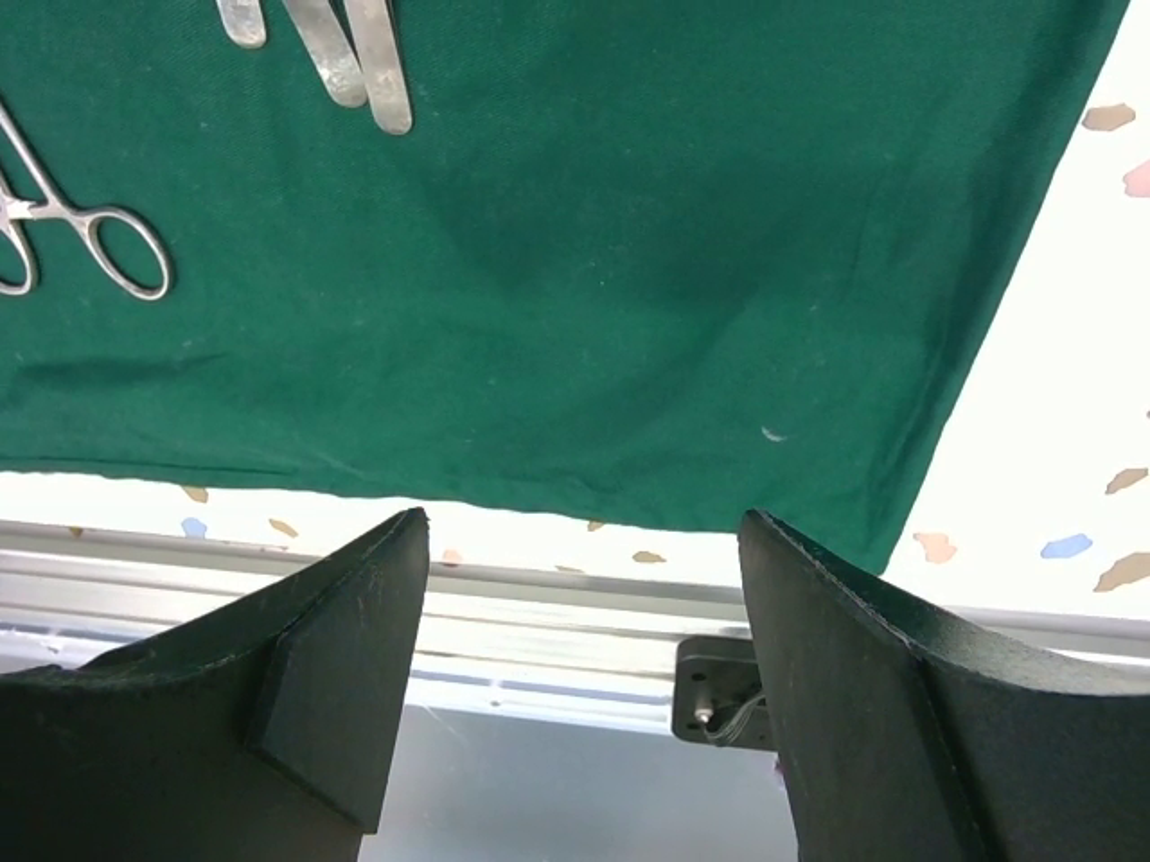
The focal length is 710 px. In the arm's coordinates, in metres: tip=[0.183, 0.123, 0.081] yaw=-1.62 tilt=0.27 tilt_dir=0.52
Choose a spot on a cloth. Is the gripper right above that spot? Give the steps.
Cloth: pixel (676, 261)
Spot straight below the gripper: (622, 356)
Offset right in the picture ≈ 0.014 m
Offset up in the picture ≈ 0.030 m
Picture right, in the arm's axes = (cos(yaw), sin(yaw)) = (cos(-1.62), sin(-1.62)) = (-0.049, -0.999)
Picture up, in the arm's axes = (-sin(yaw), cos(yaw)) = (0.999, -0.049)
Move = offset right × picture right + offset up × picture up = 0.014 × (-0.049, -0.999) + 0.030 × (0.999, -0.049) = (0.029, -0.015) m
Target = tip + move = (0.183, 0.123) + (0.029, -0.015) = (0.212, 0.108) m
Length of the move = √(0.029² + (-0.015)²) = 0.033 m
Lined up (within 0.02 m)? 0.033 ≥ 0.02, so no
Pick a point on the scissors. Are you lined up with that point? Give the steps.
Scissors: pixel (18, 211)
Spot straight below the gripper: (622, 356)
Offset right in the picture ≈ -0.178 m
Offset up in the picture ≈ 0.035 m
Picture right, in the arm's axes = (cos(yaw), sin(yaw)) = (cos(-1.62), sin(-1.62)) = (-0.049, -0.999)
Picture up, in the arm's axes = (-sin(yaw), cos(yaw)) = (0.999, -0.049)
Move = offset right × picture right + offset up × picture up = -0.178 × (-0.049, -0.999) + 0.035 × (0.999, -0.049) = (0.044, 0.176) m
Target = tip + move = (0.183, 0.123) + (0.044, 0.176) = (0.227, 0.299) m
Length of the move = √(0.044² + 0.176²) = 0.181 m
Lined up (within 0.02 m)? 0.181 ≥ 0.02, so no
